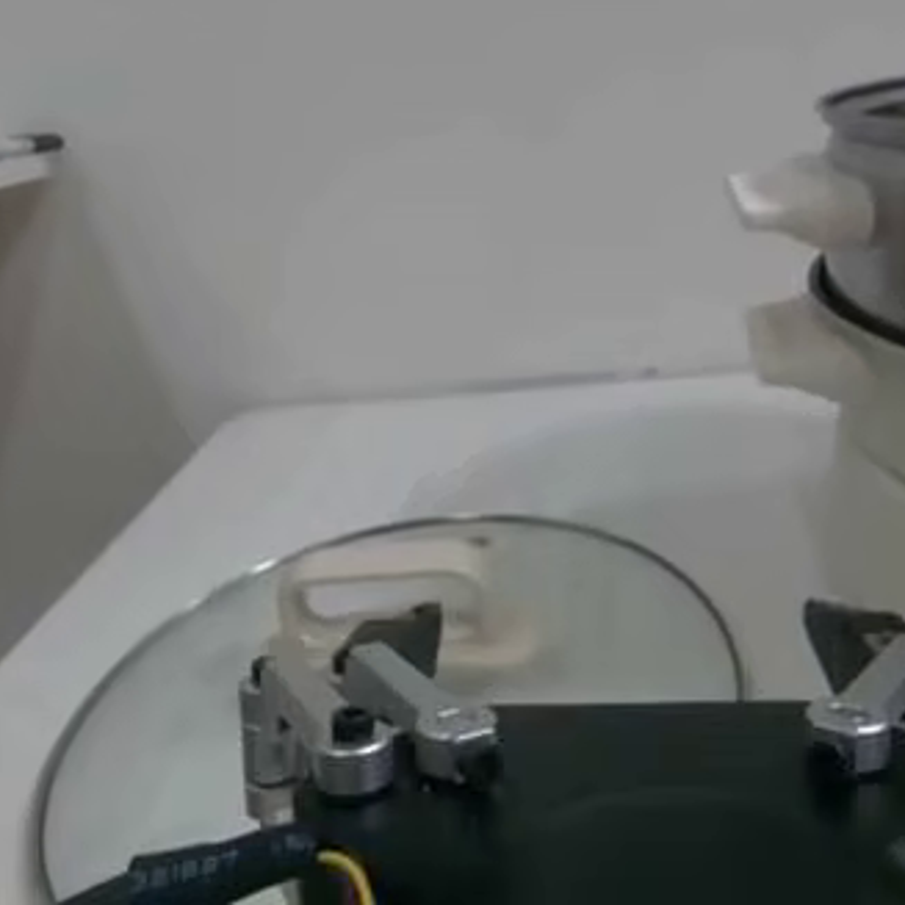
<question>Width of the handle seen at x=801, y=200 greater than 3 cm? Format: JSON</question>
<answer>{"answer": true}</answer>
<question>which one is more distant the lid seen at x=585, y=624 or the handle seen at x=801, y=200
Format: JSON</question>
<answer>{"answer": "lid"}</answer>
